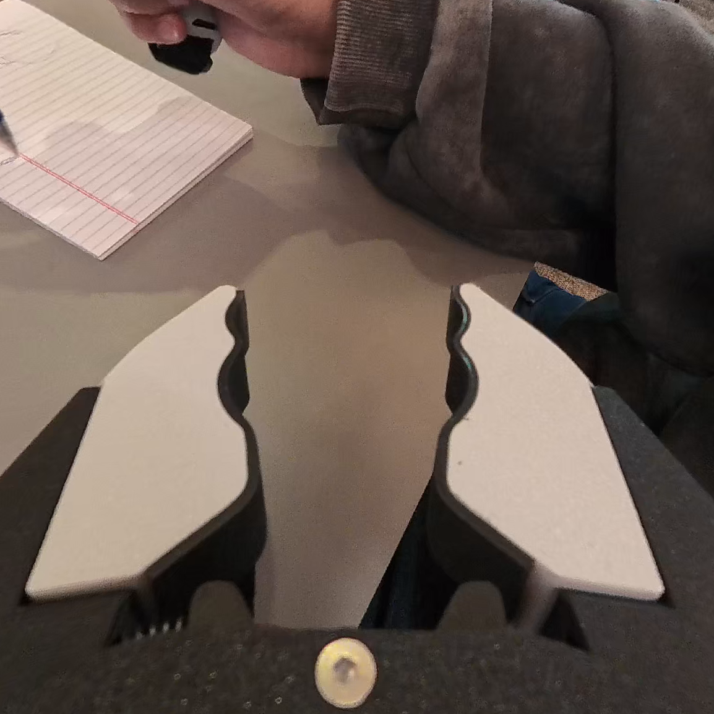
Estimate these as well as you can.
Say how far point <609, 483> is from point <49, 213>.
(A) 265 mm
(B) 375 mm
(A)
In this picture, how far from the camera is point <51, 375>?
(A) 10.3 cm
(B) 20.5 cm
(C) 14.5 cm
(B)
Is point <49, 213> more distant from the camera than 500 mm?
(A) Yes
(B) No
(B)
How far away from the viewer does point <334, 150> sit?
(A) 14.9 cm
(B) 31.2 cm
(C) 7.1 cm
(B)
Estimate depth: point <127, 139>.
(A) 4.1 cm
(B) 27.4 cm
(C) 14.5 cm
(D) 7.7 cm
(B)
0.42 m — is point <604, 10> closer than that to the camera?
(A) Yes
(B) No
(A)
